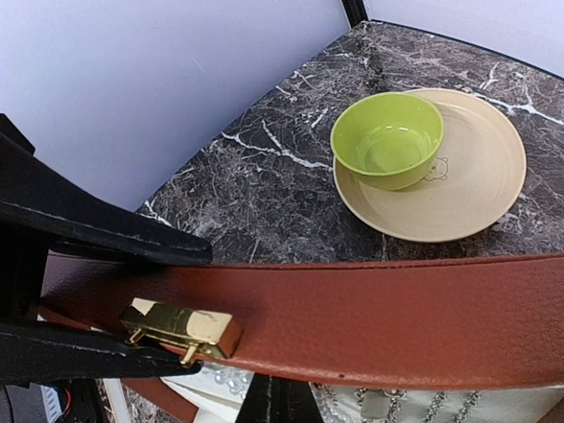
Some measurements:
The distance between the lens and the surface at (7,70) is 0.303 m.
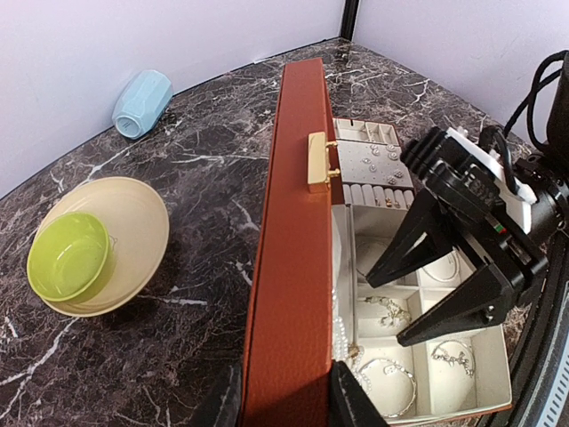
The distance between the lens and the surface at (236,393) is 0.079 m.
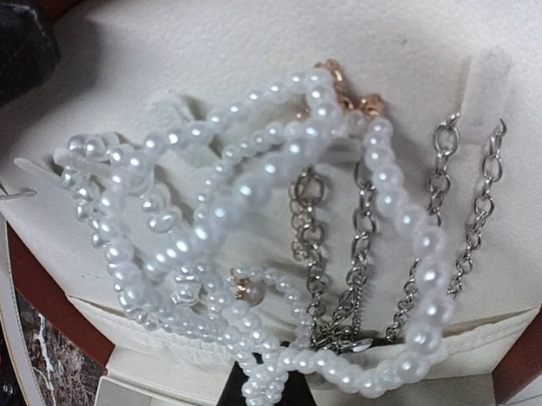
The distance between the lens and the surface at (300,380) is 0.069 m.
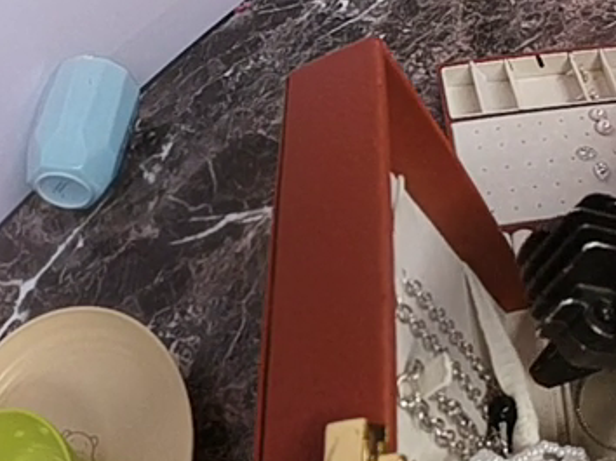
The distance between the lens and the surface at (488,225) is 0.214 m.
